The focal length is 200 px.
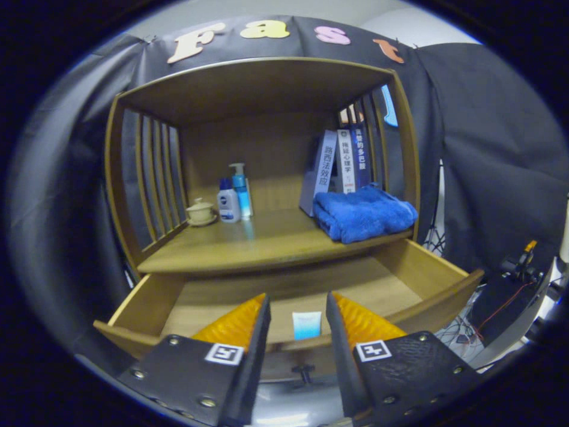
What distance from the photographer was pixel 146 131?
14.29 inches

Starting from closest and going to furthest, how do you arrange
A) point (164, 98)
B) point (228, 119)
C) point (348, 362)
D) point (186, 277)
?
point (348, 362) < point (164, 98) < point (186, 277) < point (228, 119)

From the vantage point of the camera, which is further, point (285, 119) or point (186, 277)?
point (285, 119)

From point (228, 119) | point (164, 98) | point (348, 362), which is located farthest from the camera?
point (228, 119)

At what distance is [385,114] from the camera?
685 millimetres

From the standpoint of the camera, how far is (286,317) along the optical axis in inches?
11.55

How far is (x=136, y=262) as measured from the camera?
283 millimetres

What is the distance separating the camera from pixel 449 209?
833 mm

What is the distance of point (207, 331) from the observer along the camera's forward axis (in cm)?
8.3

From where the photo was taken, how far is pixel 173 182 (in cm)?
49.7

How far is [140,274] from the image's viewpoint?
282 mm

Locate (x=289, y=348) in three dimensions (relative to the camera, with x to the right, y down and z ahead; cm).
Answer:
(0.2, 13.5, 13.3)

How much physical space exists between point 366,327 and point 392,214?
261 millimetres

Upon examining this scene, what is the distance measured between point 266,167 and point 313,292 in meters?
0.442

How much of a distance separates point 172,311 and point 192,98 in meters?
0.533

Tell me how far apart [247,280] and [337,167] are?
1.277ft

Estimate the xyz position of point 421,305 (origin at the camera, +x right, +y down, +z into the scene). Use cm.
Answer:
(14.7, 11.5, 15.2)

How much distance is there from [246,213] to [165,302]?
0.355m

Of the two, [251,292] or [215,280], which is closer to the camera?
[251,292]

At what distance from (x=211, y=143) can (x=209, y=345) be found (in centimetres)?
63.1

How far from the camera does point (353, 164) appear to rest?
1.537ft

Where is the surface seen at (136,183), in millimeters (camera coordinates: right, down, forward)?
(-560, -136, 577)

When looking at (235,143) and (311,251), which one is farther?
(235,143)
